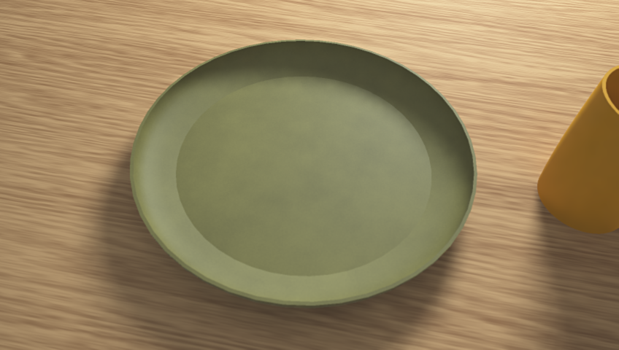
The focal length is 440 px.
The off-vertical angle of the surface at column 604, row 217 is 4 deg.
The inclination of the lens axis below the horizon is 52 deg.
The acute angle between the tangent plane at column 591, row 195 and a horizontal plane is 87 deg.
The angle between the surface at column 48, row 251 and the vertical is 90 deg.
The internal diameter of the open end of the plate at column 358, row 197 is 8.6 inches.
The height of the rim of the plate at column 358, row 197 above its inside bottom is 0.7 inches.
